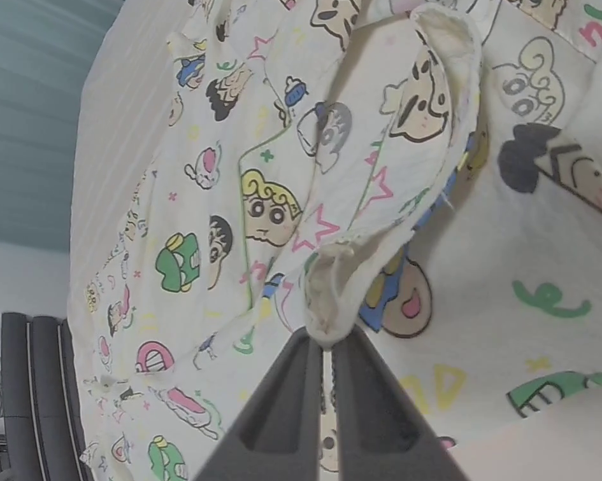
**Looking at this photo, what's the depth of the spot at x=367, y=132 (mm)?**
About 157 mm

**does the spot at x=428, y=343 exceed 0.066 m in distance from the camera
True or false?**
True

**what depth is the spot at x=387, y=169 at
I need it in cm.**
About 12.5 cm

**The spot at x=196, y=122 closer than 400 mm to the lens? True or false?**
True

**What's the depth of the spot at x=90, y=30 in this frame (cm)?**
About 109.4 cm

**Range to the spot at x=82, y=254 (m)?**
About 0.578 m

